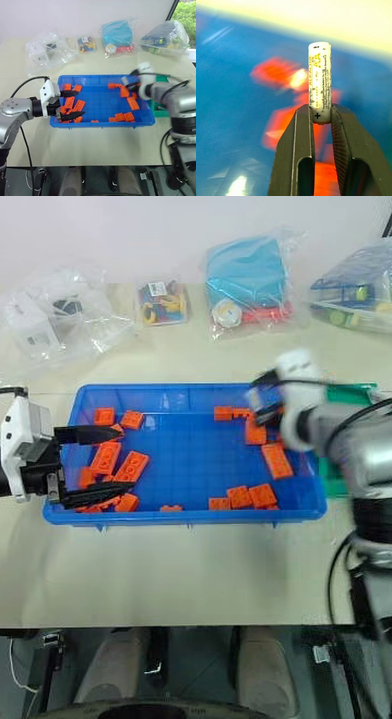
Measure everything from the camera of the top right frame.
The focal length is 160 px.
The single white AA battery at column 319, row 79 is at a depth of 0.095 m.
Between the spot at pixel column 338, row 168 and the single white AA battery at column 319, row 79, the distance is 0.048 m.
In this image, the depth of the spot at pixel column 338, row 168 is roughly 0.074 m.
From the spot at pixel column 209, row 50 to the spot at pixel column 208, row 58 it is 0.012 m.
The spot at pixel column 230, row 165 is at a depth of 0.144 m.
